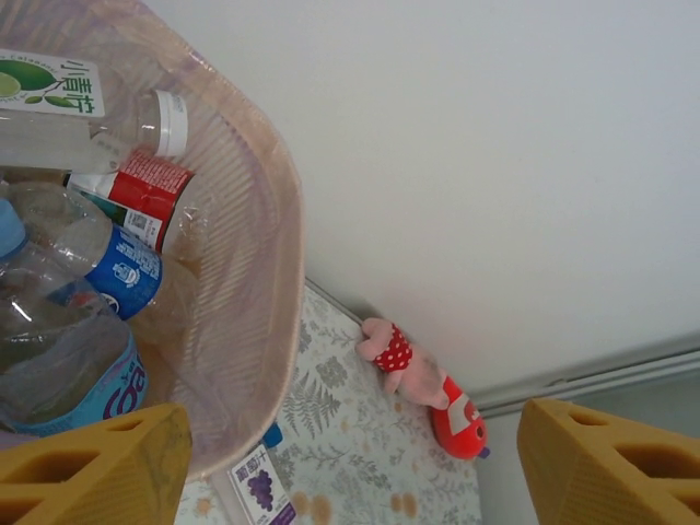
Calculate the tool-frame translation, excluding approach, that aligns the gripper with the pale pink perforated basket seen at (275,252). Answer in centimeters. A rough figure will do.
Go 5 cm to the left and 5 cm down.

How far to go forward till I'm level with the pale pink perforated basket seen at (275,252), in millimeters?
It's 200 mm.

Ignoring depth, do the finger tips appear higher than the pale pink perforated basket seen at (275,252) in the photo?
No.

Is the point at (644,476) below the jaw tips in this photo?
Yes.

